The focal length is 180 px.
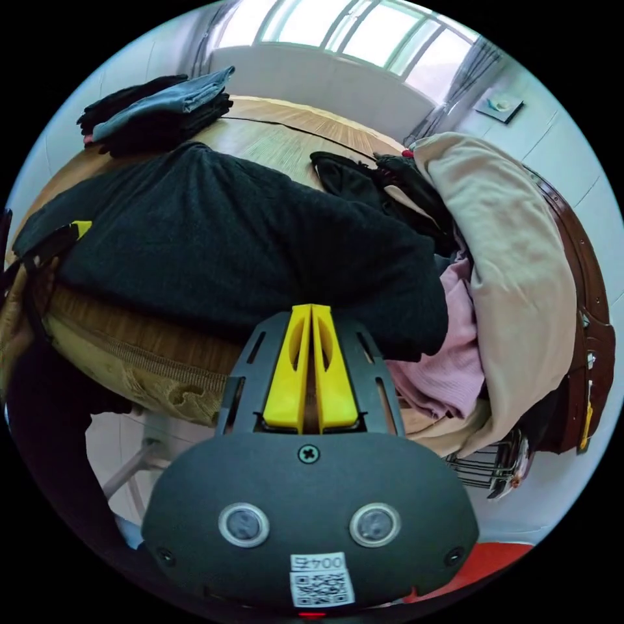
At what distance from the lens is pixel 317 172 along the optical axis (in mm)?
286

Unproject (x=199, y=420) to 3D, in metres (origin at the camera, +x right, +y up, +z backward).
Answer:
(-0.115, -0.104, -0.145)

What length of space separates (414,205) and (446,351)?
12.41 inches

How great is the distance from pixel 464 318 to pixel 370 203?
0.822 feet

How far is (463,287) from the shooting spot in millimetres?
204

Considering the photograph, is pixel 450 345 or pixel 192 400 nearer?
pixel 192 400

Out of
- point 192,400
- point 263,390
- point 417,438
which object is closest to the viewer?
point 263,390

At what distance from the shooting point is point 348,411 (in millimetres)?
62

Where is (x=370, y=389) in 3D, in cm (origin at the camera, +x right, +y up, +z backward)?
(2.3, -2.9, -6.9)

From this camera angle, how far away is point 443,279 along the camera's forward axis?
0.209 m

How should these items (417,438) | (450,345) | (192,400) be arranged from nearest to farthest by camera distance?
(192,400)
(450,345)
(417,438)

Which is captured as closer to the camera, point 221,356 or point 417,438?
point 221,356

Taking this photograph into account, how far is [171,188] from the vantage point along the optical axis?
130 mm

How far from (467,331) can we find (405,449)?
0.727 ft

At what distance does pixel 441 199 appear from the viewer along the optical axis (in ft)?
0.904

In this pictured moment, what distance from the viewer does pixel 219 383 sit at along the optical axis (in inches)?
5.32

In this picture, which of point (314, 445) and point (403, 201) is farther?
point (403, 201)

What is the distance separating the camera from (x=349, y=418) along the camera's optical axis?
60 millimetres

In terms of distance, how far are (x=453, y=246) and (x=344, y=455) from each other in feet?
1.295

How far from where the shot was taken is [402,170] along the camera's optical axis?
300 mm

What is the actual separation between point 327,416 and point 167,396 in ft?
0.530

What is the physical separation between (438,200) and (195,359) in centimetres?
48.4

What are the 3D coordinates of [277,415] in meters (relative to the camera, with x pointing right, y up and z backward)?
(-0.013, -0.036, -0.061)
